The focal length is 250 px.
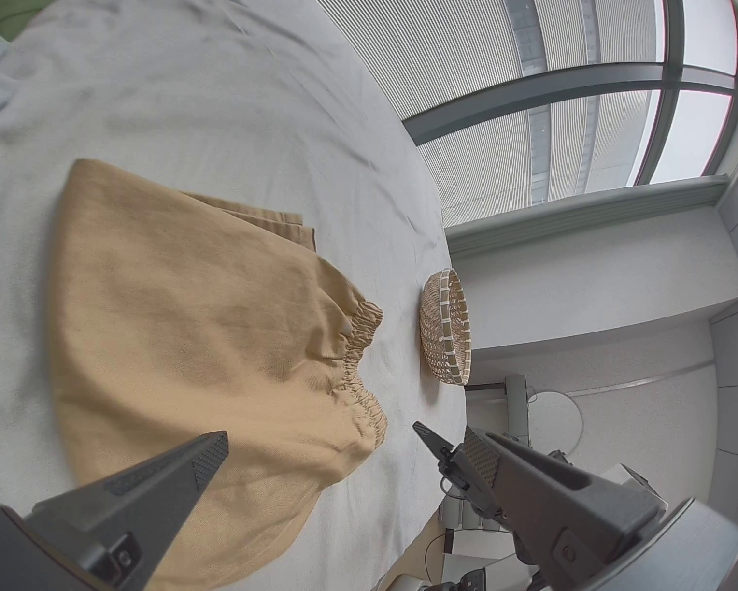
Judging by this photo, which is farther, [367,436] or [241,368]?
[367,436]

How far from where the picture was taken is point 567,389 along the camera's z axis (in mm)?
1875

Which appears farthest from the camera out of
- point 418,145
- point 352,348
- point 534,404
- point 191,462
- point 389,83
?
point 534,404

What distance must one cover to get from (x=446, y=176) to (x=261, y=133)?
4.594ft

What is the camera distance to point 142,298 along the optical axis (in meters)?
0.09

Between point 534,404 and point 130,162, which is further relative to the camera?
point 534,404

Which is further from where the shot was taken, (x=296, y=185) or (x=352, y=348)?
(x=296, y=185)

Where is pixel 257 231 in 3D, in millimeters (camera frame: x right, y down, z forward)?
(-75, -45, 158)

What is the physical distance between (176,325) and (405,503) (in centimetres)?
46.6

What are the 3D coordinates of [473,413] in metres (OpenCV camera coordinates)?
(1.057, 1.156, 2.259)

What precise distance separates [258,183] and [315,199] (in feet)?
0.28

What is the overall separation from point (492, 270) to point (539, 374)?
1095 mm

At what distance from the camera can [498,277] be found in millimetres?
1839

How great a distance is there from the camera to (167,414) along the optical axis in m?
0.09

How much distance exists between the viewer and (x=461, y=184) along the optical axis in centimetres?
144.5

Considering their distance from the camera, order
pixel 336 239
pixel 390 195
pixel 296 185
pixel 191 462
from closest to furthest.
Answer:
pixel 191 462 < pixel 296 185 < pixel 336 239 < pixel 390 195

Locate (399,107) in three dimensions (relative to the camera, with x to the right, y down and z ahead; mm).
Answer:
(168, -934, 1087)

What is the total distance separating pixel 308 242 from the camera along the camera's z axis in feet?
0.81

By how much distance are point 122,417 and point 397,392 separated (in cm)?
36.6

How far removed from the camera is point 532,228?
5.343 feet

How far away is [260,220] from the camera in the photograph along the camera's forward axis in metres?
0.20

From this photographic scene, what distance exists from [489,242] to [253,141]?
1898 mm

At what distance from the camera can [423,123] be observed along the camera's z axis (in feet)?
3.72
